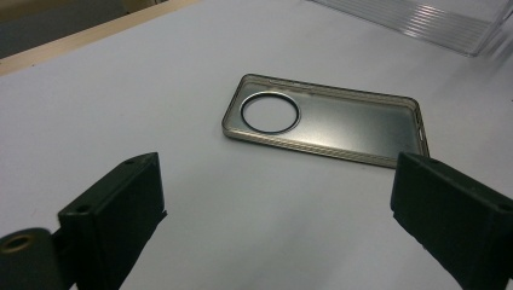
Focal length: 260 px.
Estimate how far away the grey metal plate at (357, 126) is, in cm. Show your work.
Real size ≈ 17.4 cm
Opposite edges: (228, 107), (425, 136)
Size in the image = √((425 - 228)² + (136 - 107)²) = 199 px
Depth = focal length · real size / size in the image = 260 · 17.4 / 199 = 22.7 cm
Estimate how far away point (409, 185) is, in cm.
7.1
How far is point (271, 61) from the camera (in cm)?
30.2
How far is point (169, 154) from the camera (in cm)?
21.4
